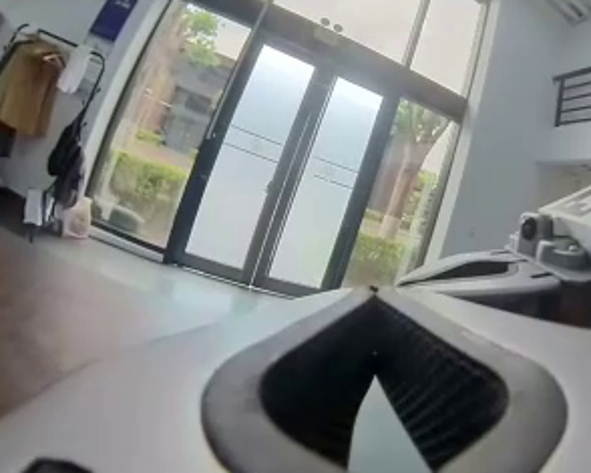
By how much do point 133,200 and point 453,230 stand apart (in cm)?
324.4

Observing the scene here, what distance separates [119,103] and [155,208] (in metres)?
1.04

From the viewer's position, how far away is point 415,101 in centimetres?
293.7

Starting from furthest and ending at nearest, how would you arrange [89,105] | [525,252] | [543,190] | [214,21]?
[543,190] → [214,21] → [89,105] → [525,252]

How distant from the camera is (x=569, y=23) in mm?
2485

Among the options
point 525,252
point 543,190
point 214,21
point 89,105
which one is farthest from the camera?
point 543,190

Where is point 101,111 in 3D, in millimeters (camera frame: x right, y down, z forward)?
(-1743, -954, 2400)

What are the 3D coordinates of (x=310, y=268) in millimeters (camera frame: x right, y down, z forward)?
(150, 332, 3243)

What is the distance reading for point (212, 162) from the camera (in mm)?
2867

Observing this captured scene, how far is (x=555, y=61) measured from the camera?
2719mm

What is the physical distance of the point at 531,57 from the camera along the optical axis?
268.3 centimetres

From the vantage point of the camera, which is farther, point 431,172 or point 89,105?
point 431,172

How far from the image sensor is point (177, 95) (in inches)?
107.74

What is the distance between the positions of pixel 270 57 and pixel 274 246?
1.90 m

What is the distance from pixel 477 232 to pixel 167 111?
11.437 ft

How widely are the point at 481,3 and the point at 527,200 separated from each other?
280.6 centimetres

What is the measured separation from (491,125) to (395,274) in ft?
6.78

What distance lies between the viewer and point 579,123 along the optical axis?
8.011 ft

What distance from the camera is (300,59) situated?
2.74 meters

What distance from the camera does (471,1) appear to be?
8.985 feet

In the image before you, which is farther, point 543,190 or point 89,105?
point 543,190

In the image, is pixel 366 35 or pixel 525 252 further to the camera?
pixel 366 35

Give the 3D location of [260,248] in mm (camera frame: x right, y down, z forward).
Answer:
(-344, 121, 3122)
